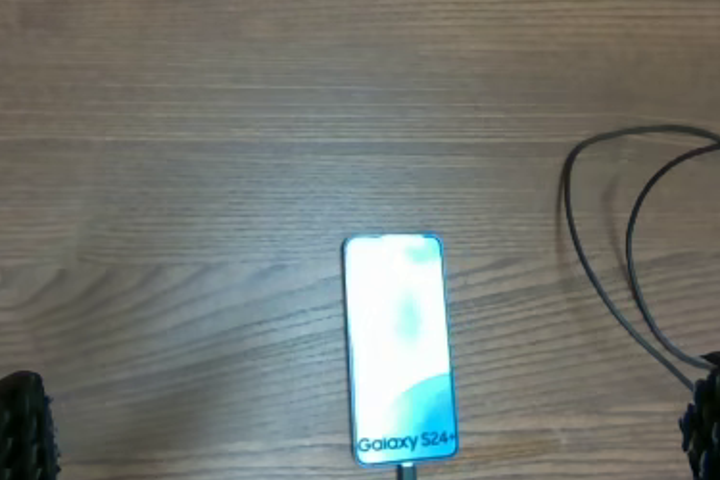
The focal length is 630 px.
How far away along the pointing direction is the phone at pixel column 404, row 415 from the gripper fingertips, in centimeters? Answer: 25.0cm
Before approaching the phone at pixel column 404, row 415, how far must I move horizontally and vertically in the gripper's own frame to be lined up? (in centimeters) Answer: Right 3.6cm, down 26.4cm
